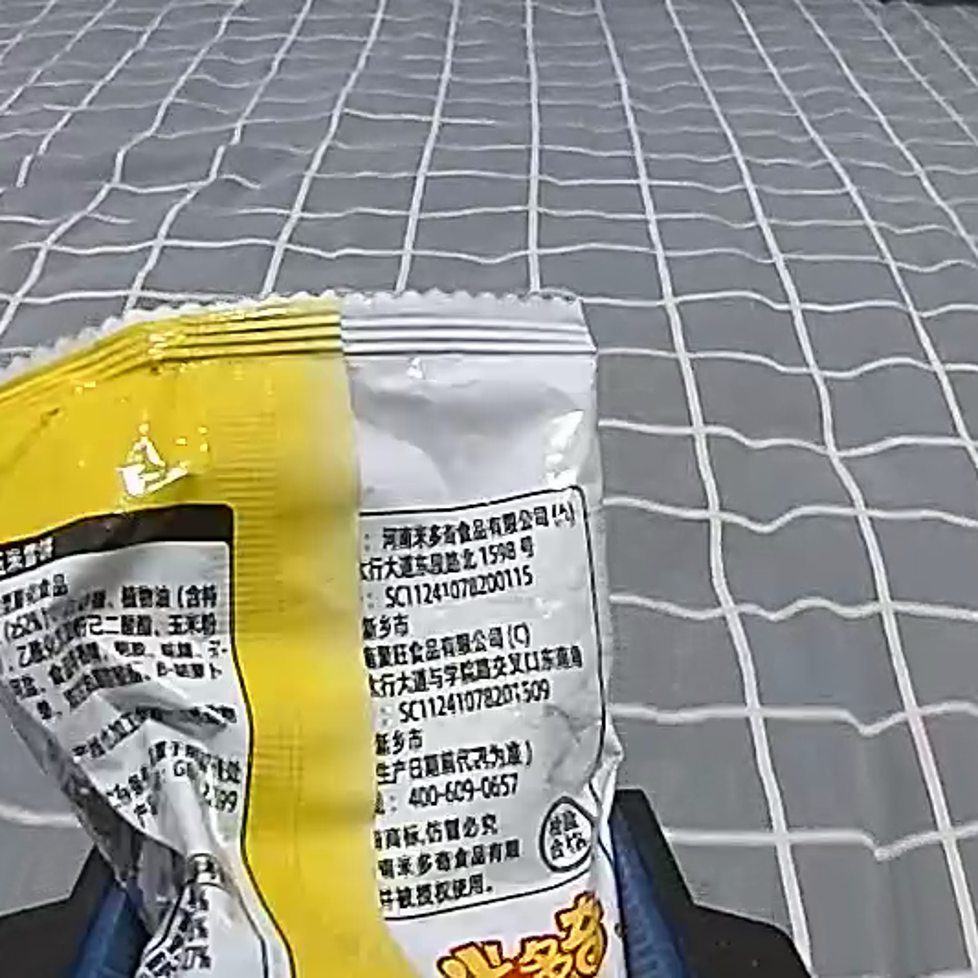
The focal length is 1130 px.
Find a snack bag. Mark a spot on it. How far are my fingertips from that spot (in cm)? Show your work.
Where the fingertips would meet: pixel (399, 861), depth ≈ 12.9 cm
Snack bag: pixel (276, 582), depth ≈ 11.1 cm
Ahead = object depth - fingertip depth = 11.1 - 12.9 = -1.8 cm
Right of the fingertips ≈ -1.2 cm
Down from the fingertips ≈ -3.3 cm
Total distance = √(ahead² + right² + down²) = √((-1.8)² + (-1.2)² + (-3.3)²) = 3.9 cm
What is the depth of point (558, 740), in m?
0.109
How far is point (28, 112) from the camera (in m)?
0.575
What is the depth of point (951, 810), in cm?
24.2
